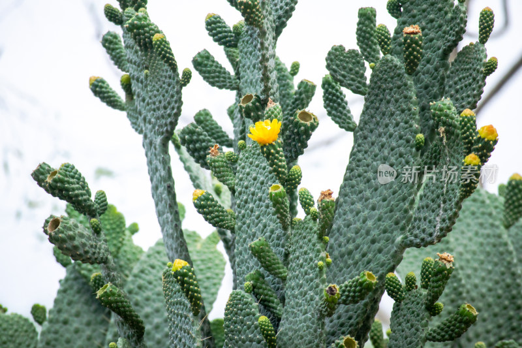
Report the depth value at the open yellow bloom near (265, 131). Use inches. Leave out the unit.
28.0
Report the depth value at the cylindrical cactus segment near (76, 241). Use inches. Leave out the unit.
28.9
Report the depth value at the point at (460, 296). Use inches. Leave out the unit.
37.4
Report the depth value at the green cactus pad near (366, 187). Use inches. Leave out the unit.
30.5
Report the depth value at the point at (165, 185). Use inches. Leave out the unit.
32.8
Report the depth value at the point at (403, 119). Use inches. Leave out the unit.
30.0
